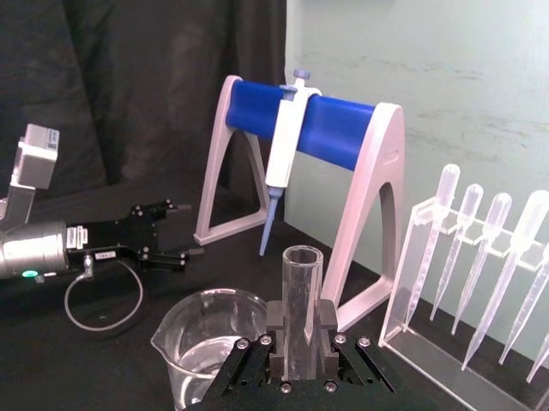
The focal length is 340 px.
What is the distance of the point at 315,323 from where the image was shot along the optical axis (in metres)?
0.146

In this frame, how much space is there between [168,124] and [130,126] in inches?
3.49

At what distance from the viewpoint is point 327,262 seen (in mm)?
570

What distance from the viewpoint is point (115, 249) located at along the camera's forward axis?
1.267 feet

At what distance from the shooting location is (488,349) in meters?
0.404

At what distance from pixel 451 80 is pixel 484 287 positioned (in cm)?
43.2

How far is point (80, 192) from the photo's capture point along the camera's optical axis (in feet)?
2.458

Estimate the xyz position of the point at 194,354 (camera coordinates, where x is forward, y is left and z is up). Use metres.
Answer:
(0.312, 0.074, -0.138)

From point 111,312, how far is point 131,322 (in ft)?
0.114

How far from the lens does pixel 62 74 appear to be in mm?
644

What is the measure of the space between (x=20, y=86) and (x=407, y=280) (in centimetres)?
72.0

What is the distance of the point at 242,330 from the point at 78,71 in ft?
2.047

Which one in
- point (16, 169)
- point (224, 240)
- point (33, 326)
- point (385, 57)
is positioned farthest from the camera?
point (385, 57)

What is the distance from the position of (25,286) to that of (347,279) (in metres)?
0.472

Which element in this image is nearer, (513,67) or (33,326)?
(33,326)

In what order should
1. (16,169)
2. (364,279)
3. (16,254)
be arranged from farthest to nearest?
1. (364,279)
2. (16,254)
3. (16,169)

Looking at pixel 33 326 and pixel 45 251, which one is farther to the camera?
pixel 33 326

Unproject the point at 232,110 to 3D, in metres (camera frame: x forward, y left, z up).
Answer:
(0.518, 0.064, 0.148)

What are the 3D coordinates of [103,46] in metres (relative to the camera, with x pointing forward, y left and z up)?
(0.677, 0.345, 0.323)

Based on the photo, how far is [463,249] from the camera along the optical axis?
0.709m

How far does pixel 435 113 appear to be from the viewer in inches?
26.80

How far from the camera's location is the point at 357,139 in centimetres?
35.6
